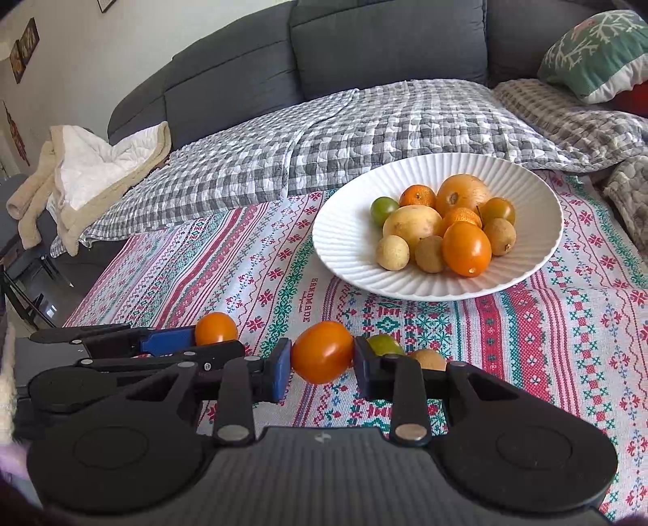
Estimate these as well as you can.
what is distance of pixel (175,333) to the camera Approximately 19.5 centimeters
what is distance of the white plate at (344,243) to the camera Approximately 24.8 centimeters
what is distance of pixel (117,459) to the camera Approximately 3.9 centimeters
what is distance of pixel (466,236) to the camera Approximately 17.1 centimeters
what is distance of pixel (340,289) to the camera Approximately 23.7 centimeters
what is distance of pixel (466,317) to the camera Approximately 17.6 centimeters
